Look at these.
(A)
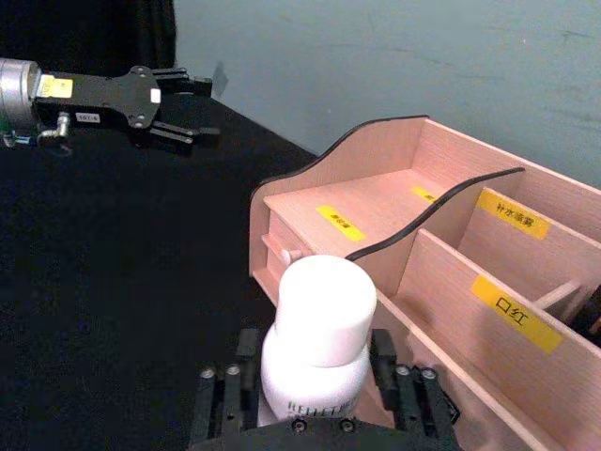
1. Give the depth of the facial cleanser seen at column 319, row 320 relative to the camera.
121 mm
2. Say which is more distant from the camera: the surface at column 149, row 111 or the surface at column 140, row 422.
the surface at column 149, row 111
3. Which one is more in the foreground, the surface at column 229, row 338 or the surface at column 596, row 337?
the surface at column 596, row 337
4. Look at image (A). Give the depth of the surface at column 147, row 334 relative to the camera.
284 mm
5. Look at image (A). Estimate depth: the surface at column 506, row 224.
254 mm
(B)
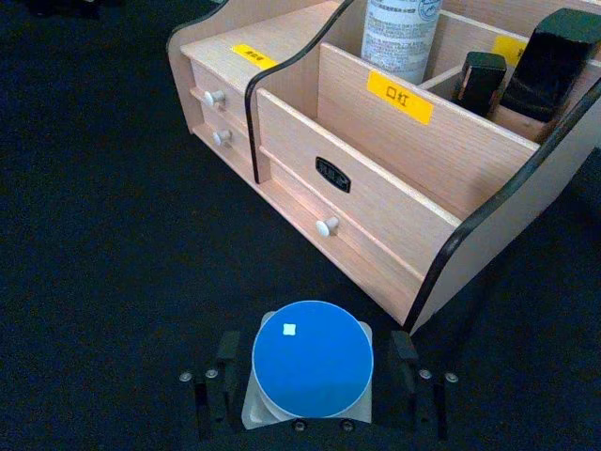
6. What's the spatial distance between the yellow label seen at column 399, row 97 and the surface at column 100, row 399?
249 mm
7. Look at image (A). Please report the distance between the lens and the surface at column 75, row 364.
257 mm
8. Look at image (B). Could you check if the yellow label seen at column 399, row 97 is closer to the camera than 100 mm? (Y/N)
N
